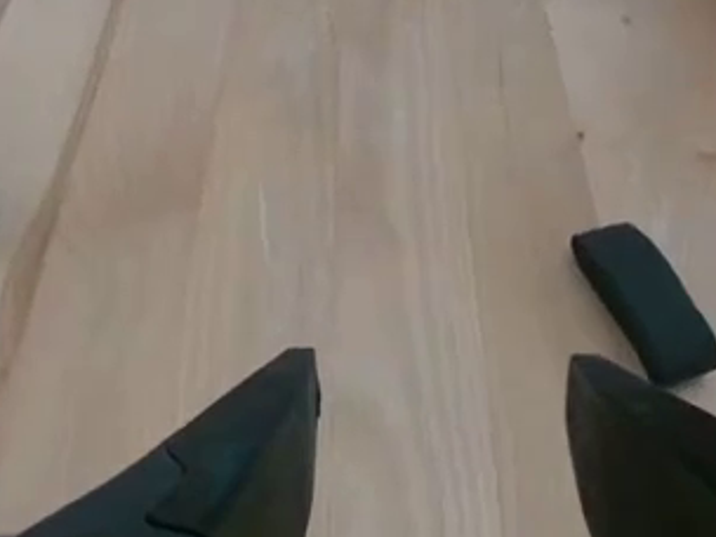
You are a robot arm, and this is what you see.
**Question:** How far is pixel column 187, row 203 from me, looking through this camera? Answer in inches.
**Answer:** Approx. 10.4 inches

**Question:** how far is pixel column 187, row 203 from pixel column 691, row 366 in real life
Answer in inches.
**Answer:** Approx. 6.7 inches

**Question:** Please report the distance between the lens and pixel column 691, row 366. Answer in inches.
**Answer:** Approx. 8.9 inches

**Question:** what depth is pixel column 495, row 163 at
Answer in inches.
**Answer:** Approx. 11.2 inches

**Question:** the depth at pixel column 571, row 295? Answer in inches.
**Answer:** Approx. 9.9 inches

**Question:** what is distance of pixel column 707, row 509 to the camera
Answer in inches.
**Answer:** Approx. 2.8 inches

